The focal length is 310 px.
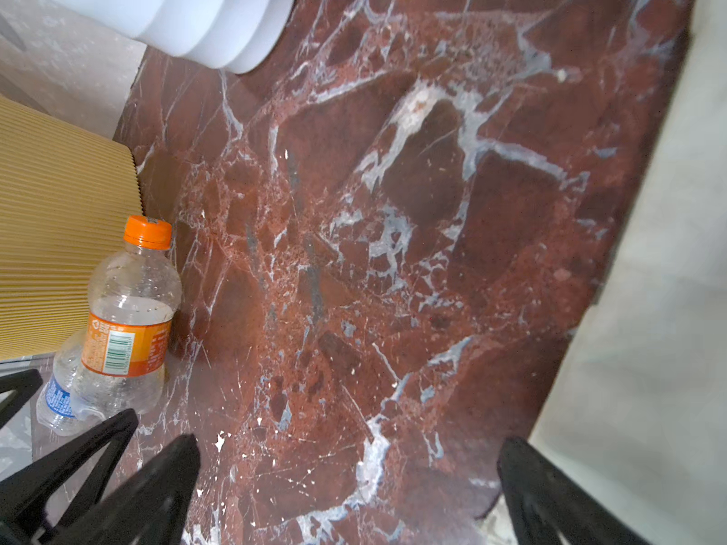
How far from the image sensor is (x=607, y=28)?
106mm

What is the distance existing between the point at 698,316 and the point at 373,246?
108mm

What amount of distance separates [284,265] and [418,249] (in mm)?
88

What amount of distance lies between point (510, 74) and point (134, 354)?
10.99 inches

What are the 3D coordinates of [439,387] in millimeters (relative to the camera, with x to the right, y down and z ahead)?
(31, 45, 130)

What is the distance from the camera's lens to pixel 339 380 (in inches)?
6.27

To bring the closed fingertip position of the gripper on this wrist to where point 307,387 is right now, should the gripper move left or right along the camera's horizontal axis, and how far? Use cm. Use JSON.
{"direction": "left", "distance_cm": 2.5}

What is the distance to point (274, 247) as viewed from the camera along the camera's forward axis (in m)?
0.193

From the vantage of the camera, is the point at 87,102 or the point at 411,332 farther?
the point at 87,102

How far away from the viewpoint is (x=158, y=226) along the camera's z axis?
0.734 feet

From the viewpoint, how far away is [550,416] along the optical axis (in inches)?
4.18

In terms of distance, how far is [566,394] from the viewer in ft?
0.337

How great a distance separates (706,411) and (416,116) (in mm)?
132

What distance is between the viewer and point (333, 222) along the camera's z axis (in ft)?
0.547

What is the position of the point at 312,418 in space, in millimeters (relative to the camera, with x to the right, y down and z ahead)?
(-29, 76, 168)

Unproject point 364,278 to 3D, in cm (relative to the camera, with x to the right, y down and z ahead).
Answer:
(0.0, 0.3, 15.4)

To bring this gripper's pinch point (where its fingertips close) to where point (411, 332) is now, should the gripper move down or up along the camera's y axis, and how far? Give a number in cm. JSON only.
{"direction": "up", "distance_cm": 2.6}

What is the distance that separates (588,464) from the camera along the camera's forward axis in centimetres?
9.8

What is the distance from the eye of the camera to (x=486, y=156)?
0.125m

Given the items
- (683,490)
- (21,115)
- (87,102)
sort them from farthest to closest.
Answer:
(87,102)
(21,115)
(683,490)

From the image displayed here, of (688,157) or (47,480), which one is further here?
(47,480)

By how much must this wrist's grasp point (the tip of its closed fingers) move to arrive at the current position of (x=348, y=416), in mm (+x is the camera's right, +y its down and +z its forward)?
(-1, 17, 61)

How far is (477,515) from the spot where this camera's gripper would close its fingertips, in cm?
6.7

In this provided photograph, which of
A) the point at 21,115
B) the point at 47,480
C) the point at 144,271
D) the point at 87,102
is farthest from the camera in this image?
the point at 87,102

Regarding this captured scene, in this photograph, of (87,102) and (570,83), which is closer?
(570,83)

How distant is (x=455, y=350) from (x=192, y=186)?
0.247 metres

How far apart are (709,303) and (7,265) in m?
0.388
